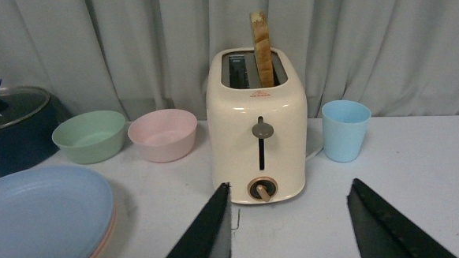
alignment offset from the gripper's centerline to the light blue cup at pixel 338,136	5 inches to the right, then 8 inches down
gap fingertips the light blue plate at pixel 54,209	17 inches
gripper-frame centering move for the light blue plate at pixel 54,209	11 inches to the left, then 10 inches down
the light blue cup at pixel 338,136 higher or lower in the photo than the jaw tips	higher
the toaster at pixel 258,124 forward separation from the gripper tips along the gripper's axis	9 inches
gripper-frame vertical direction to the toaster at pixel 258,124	down
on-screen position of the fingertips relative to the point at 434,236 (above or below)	above
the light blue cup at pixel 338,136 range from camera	19 inches
